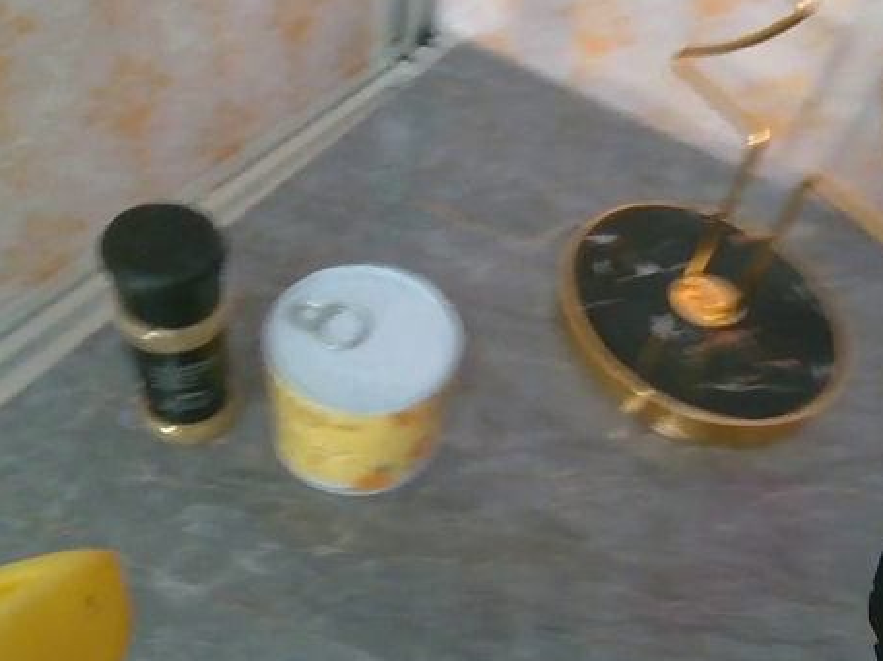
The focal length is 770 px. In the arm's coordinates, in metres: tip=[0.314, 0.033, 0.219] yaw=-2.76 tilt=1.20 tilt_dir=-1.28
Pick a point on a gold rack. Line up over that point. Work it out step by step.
Gold rack: at (703, 320)
Going straight down, the gripper lands: below the image
Offset right in the image ≈ 0.150 m
Offset up in the image ≈ 0.223 m
Image right, in the arm's axes = (cos(yaw), sin(yaw)) = (cos(-2.76), sin(-2.76)) = (-0.928, -0.372)
Image up, in the arm's axes = (-sin(yaw), cos(yaw)) = (0.372, -0.928)
Move = offset right × image right + offset up × image up = 0.150 × (-0.928, -0.372) + 0.223 × (0.372, -0.928) = (-0.056, -0.263) m
Target = tip + move = (0.314, 0.033) + (-0.056, -0.263) = (0.258, -0.230) m
Length of the move = √((-0.056)² + (-0.263)²) = 0.269 m
Lined up to begin with (within 0.02 m)? 0.269 ≥ 0.02, so no
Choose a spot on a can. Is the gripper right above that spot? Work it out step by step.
Can: at (361, 375)
Going straight down, the gripper lands: below the image
Offset right in the image ≈ -0.019 m
Offset up in the image ≈ 0.138 m
Image right, in the arm's axes = (cos(yaw), sin(yaw)) = (cos(-2.76), sin(-2.76)) = (-0.928, -0.372)
Image up, in the arm's axes = (-sin(yaw), cos(yaw)) = (0.372, -0.928)
Move = offset right × image right + offset up × image up = -0.019 × (-0.928, -0.372) + 0.138 × (0.372, -0.928) = (0.069, -0.121) m
Target = tip + move = (0.314, 0.033) + (0.069, -0.121) = (0.383, -0.088) m
Length of the move = √(0.069² + (-0.121)²) = 0.139 m
Lined up (within 0.02 m)? 0.139 ≥ 0.02, so no
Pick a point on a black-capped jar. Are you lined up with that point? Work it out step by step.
Black-capped jar: at (167, 324)
Going straight down, the gripper lands: below the image
Offset right in the image ≈ -0.088 m
Offset up in the image ≈ 0.136 m
Image right, in the arm's axes = (cos(yaw), sin(yaw)) = (cos(-2.76), sin(-2.76)) = (-0.928, -0.372)
Image up, in the arm's axes = (-sin(yaw), cos(yaw)) = (0.372, -0.928)
Move = offset right × image right + offset up × image up = -0.088 × (-0.928, -0.372) + 0.136 × (0.372, -0.928) = (0.132, -0.093) m
Target = tip + move = (0.314, 0.033) + (0.132, -0.093) = (0.446, -0.060) m
Length of the move = √(0.132² + (-0.093)²) = 0.161 m
Lined up (within 0.02 m)? 0.161 ≥ 0.02, so no
